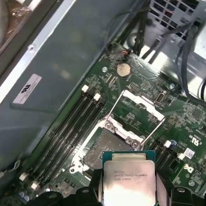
The point at column 31, row 67 and the point at column 179, row 107: which one is nearer to the camera?
A: the point at column 31, row 67 B: the point at column 179, row 107
-> A
How far is it from the cpu cover near column 140, row 110 over to the point at column 136, row 122?
A: 5.8 cm B: 3.2 cm C: 1.8 cm
-> C
Give me the range from the camera to the cpu cover near column 140, row 110.
A: 17.3 cm B: 11.4 cm C: 26.2 cm D: 39.6 cm
-> C
What's the distance between the point at column 193, row 118 and the point at column 136, row 19?
A: 9.9 cm B: 17.6 cm C: 31.6 cm
-> B
Let me check the distance from the point at column 145, row 140 to the point at column 31, row 67.
A: 27.3 cm B: 17.7 cm C: 7.5 cm D: 11.5 cm
-> B
